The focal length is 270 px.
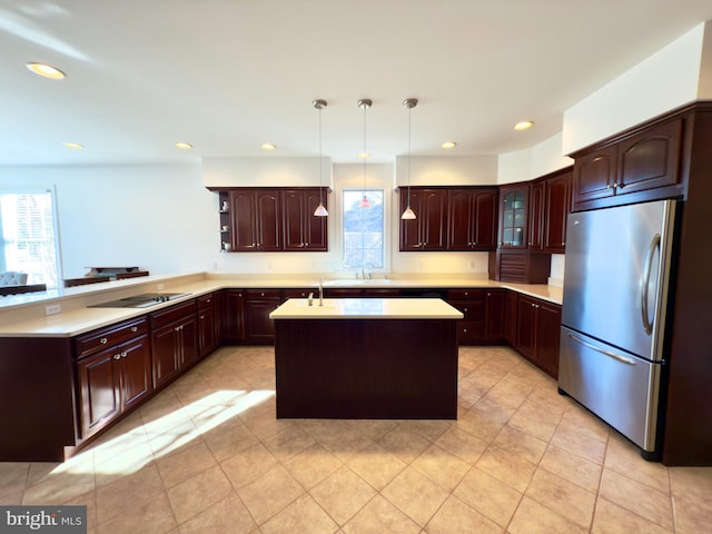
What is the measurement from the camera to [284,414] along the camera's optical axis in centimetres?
233

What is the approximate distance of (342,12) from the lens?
1528mm

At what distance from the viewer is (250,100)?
2.47 m

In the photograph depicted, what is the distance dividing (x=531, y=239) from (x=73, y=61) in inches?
187

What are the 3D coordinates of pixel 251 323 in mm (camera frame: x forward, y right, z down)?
(3943, -1492, 806)

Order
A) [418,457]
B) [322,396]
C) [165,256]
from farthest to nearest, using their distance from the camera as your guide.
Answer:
[165,256] → [322,396] → [418,457]

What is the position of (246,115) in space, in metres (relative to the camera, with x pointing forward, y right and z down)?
(2.75, -1.10, -1.52)

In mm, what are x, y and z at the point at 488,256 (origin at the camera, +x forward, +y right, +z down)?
(4359, 2108, -168)

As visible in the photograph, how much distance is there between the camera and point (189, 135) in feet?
10.7

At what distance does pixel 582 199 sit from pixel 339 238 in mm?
3096

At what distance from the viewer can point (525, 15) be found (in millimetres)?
1546

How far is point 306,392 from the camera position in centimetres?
232

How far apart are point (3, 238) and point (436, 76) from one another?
22.7 feet

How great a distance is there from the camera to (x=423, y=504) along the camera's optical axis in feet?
5.08

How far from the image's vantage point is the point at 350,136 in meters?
3.30

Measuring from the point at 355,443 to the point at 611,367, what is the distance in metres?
2.01

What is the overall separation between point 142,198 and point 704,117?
20.5ft

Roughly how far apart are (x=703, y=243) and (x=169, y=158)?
5.73 meters

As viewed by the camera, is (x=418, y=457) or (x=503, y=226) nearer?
(x=418, y=457)

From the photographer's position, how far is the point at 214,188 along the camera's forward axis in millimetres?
4133

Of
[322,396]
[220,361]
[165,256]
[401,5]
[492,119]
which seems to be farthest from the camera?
[165,256]

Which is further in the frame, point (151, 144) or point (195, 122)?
point (151, 144)

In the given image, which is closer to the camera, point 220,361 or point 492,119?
point 492,119
